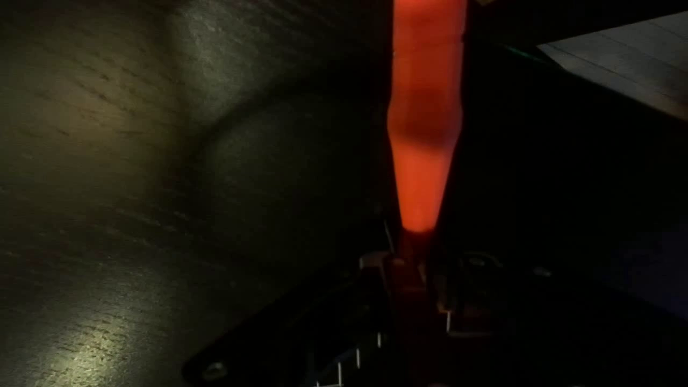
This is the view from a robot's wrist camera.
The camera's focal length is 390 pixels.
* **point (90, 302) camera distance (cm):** 17.5
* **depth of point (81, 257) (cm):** 16.9
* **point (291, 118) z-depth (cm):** 16.1
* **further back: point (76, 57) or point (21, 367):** point (21, 367)
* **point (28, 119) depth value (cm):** 15.3
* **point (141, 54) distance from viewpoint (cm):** 15.1
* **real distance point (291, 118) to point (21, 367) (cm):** 16.8
